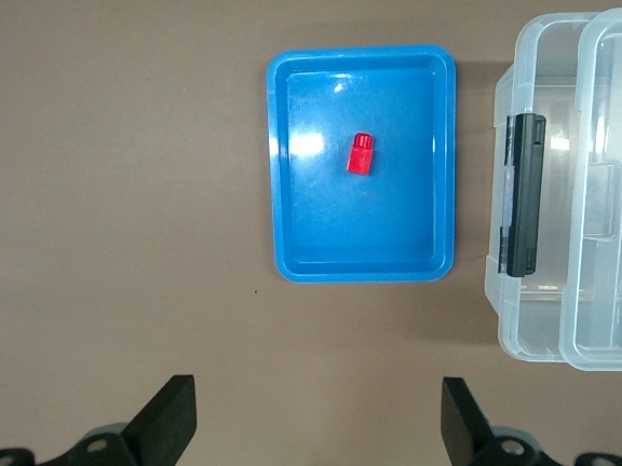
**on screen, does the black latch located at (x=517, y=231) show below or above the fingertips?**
The black latch located at (x=517, y=231) appears above the fingertips in the image.

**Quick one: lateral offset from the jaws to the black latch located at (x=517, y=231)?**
20.3 cm right, approximately.

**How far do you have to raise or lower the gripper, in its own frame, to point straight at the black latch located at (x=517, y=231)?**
Approximately 5.0 cm up.

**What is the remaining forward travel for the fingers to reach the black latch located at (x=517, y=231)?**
The black latch located at (x=517, y=231) is 30.7 cm ahead.

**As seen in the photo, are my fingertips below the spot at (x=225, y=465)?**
No.

